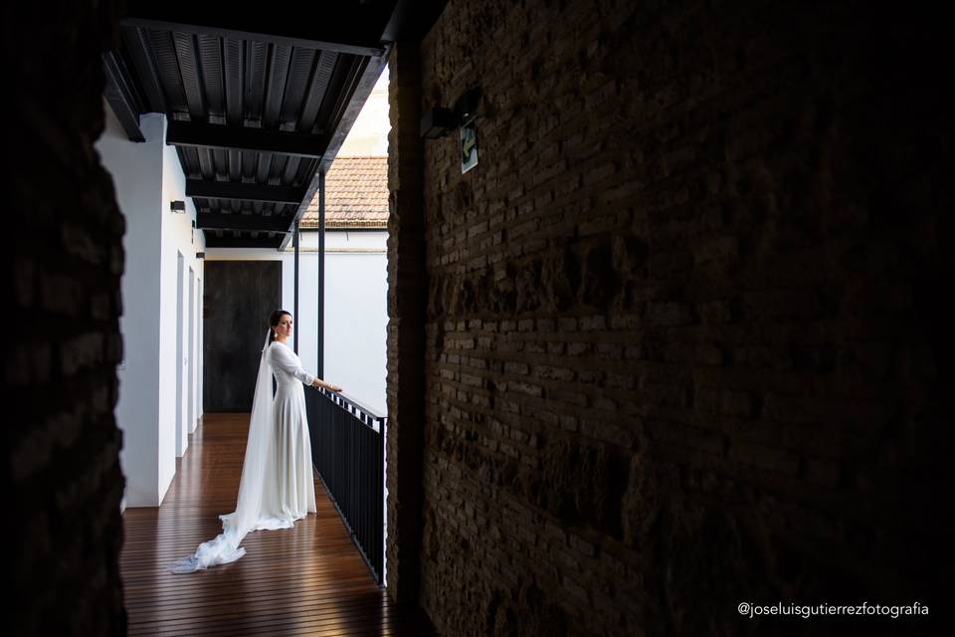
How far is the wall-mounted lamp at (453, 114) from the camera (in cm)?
374.6
